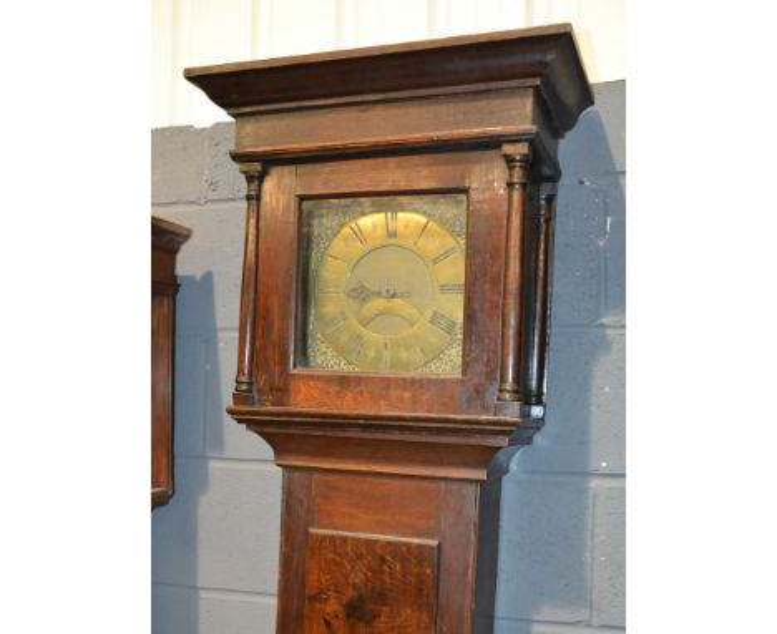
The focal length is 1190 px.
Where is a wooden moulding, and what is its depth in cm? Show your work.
Location: (407, 72)
Opposite edges: (191, 82), (580, 62)
Apparent size = √((580 - 191)² + (82 - 62)²) = 390 px
True size ≈ 59.3 cm
Depth = focal length × true size / apparent size = 1190 × 59.3 / 390 = 180.9 cm
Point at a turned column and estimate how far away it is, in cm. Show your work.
Location: (512, 269)
Opposite edges: (508, 399), (518, 143)
Apparent size = √((518 - 508)² + (399 - 143)²) = 256 px
True size ≈ 38.3 cm
Depth = focal length × true size / apparent size = 1190 × 38.3 / 256 = 178.0 cm
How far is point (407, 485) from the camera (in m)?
1.86
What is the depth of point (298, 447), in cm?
190.7
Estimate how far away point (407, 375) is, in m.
1.83
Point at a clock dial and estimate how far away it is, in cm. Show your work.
Location: (382, 284)
Opposite edges: (356, 370), (410, 196)
Apparent size = √((410 - 356)² + (370 - 196)²) = 182 px
True size ≈ 28.9 cm
Depth = focal length × true size / apparent size = 1190 × 28.9 / 182 = 189.0 cm
